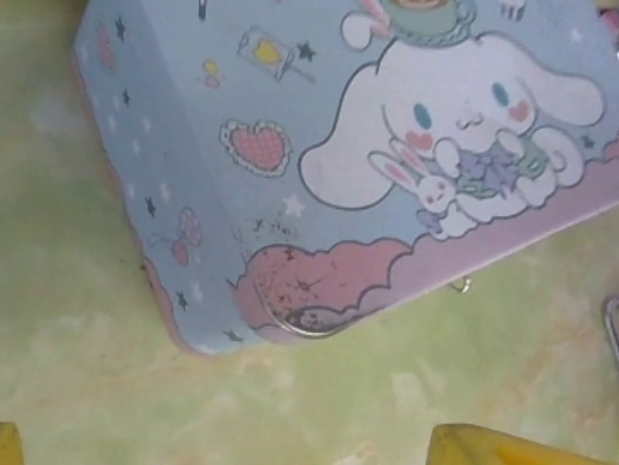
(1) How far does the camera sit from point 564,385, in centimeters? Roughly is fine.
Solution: Point 564,385 sits about 30 cm away.
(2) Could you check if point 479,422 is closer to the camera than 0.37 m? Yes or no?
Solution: yes
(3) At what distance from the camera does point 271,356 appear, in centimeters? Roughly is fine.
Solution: It's 24 cm away.
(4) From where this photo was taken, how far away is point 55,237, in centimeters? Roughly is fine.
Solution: 21 cm or so.
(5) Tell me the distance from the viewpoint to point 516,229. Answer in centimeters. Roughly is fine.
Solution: Roughly 21 cm from the viewpoint.
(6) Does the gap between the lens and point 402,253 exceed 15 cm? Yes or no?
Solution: yes
